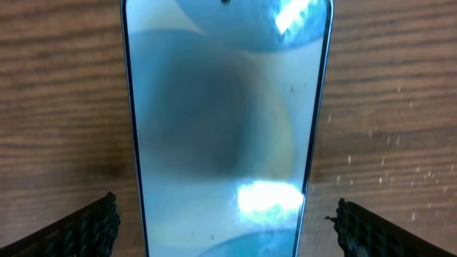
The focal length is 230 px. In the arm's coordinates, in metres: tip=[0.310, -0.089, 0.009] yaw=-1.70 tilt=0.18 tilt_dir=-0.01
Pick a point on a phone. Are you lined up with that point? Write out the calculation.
Phone: at (226, 56)
Going straight down, the gripper lands at: (227, 196)
Error right in the image ≈ -0.001 m
Error up in the image ≈ 0.060 m
Image right, in the arm's axes = (cos(yaw), sin(yaw)) = (cos(-1.70), sin(-1.70)) = (-0.129, -0.992)
Image up, in the arm's axes = (-sin(yaw), cos(yaw)) = (0.992, -0.129)
Move = error right × image right + error up × image up = -0.001 × (-0.129, -0.992) + 0.060 × (0.992, -0.129) = (0.060, -0.007) m
New position = tip + move = (0.310, -0.089) + (0.060, -0.007) = (0.370, -0.096) m
Distance to move = √(0.060² + (-0.007)²) = 0.060 m
Lined up (within 0.02 m)? 0.060 ≥ 0.02, so no
